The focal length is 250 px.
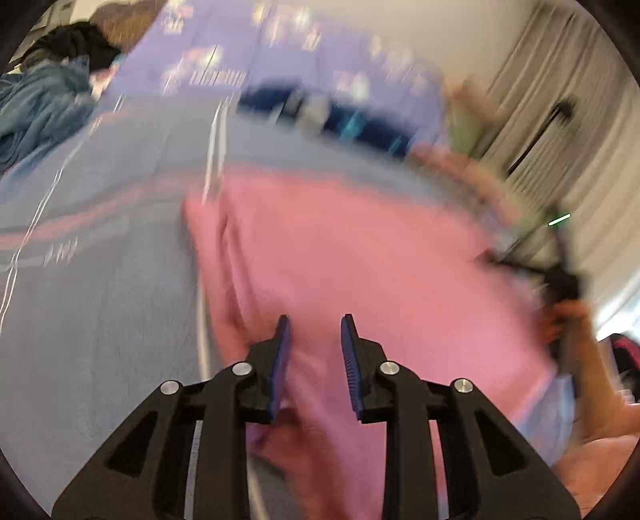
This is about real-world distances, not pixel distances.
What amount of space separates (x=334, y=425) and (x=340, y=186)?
22.9cm

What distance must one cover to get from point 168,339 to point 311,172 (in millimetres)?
221

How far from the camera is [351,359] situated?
0.091 meters

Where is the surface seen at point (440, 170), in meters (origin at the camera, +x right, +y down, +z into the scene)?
(0.276, -0.200, 0.475)

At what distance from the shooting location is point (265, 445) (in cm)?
8.4

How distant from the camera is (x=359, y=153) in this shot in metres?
0.397

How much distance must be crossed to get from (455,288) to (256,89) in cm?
47.3

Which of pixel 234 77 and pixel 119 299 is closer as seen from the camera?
pixel 119 299

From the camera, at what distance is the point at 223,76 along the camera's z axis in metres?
0.557

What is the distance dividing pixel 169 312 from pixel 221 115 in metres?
0.342

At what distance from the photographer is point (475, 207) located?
400 millimetres

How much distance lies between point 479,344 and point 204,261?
0.738 ft

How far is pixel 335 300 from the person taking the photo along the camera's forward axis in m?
0.149

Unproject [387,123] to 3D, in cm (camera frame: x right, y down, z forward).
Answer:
(14.3, -27.6, 43.0)

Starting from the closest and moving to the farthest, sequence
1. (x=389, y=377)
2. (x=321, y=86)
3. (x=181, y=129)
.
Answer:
(x=389, y=377)
(x=181, y=129)
(x=321, y=86)

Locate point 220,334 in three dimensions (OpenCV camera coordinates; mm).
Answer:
(-47, 36, 108)

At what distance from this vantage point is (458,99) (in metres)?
1.039

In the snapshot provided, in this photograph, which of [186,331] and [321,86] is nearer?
[186,331]

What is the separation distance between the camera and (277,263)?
0.150 metres

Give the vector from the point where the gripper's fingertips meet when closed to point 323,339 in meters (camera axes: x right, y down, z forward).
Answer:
(0.004, 0.007, -0.005)

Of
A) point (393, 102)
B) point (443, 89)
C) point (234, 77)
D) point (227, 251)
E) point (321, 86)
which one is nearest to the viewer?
point (227, 251)

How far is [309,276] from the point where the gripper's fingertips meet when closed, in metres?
0.034

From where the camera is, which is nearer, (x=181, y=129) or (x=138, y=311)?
(x=138, y=311)

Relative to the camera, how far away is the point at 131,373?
0.300 feet

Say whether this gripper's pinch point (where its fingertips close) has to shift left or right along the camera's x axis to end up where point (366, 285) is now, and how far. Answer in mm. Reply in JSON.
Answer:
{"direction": "right", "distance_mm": 34}

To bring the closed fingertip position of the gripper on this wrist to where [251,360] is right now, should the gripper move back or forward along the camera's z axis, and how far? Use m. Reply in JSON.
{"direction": "back", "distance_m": 0.048}

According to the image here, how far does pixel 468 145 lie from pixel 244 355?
1.651 m
